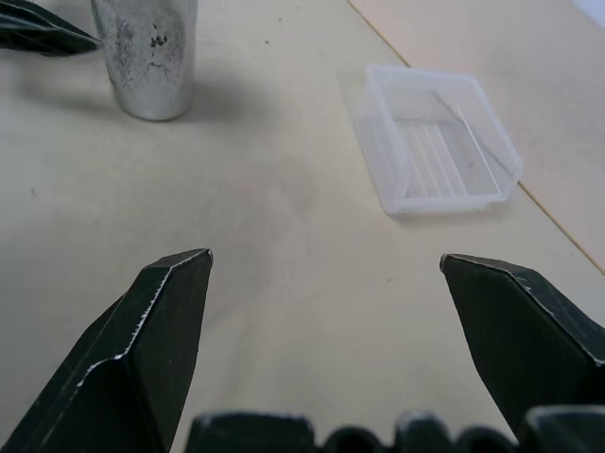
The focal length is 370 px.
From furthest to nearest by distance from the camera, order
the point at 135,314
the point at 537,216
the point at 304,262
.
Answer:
the point at 537,216 > the point at 304,262 > the point at 135,314

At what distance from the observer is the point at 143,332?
0.062 m

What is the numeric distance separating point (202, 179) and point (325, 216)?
84 mm

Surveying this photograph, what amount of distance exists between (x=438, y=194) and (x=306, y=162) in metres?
0.104

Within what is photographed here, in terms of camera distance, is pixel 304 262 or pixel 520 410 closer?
pixel 520 410

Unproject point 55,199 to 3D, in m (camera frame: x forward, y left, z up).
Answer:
(0.206, 0.135, 0.015)

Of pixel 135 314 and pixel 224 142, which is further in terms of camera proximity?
pixel 224 142

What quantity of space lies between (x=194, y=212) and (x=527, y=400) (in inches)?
7.62

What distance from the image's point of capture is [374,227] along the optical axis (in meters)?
0.256

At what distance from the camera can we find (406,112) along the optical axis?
0.323m

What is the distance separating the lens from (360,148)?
0.289 m

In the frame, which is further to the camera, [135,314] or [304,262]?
[304,262]

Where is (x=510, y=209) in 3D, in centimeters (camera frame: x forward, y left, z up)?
(30.5, -17.6, 1.5)

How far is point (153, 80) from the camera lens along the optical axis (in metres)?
0.226

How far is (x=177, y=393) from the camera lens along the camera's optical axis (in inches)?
2.93

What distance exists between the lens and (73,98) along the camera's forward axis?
24.0 cm

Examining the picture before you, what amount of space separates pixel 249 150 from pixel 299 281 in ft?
0.328

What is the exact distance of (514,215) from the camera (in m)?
0.303

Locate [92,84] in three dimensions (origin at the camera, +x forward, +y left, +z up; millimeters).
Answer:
(249, 138, 96)

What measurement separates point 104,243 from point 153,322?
0.523ft

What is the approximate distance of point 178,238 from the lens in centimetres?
21.6

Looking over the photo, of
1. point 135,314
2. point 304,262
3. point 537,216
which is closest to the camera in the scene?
point 135,314

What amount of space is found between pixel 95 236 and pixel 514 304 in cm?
20.1
